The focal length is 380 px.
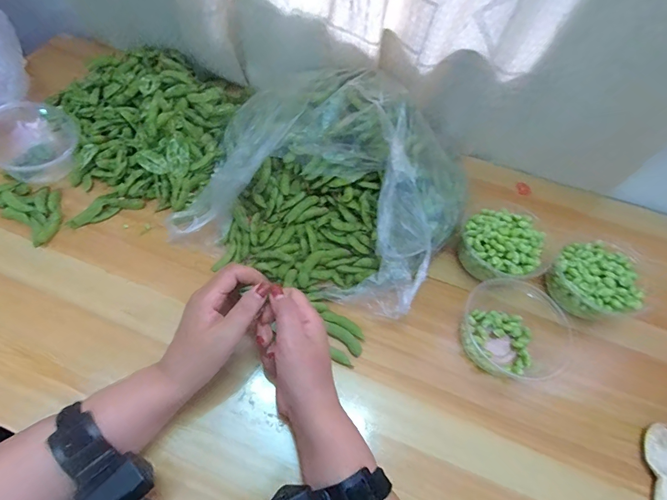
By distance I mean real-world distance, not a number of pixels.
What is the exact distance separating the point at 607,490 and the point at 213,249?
51.4 cm

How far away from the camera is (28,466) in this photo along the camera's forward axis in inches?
11.18

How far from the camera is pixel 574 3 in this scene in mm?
449

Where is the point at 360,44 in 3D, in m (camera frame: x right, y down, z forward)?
(0.037, -0.288, 0.539)

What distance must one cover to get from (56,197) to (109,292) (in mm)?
163

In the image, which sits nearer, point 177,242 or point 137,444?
point 137,444

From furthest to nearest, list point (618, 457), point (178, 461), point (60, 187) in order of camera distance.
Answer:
1. point (60, 187)
2. point (618, 457)
3. point (178, 461)

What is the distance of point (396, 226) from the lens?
1.479 ft

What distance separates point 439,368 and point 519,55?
0.407 metres

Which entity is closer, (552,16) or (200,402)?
(200,402)

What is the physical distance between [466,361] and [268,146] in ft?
1.186

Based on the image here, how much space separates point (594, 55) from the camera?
1.606ft

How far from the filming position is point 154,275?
0.466 meters

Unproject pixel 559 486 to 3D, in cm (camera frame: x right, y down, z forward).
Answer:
(23.4, 24.7, 41.0)

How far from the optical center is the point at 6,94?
1.699 feet

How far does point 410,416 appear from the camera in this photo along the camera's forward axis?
0.427 metres

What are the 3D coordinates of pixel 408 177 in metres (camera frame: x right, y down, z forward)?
(0.086, -0.084, 0.449)

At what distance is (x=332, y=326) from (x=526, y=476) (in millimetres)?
255

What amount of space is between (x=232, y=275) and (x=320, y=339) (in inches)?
4.19

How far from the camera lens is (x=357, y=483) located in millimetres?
315

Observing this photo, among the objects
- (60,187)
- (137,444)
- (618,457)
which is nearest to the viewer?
(137,444)

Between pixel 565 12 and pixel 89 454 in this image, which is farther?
pixel 565 12

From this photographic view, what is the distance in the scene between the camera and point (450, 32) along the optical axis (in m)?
0.500
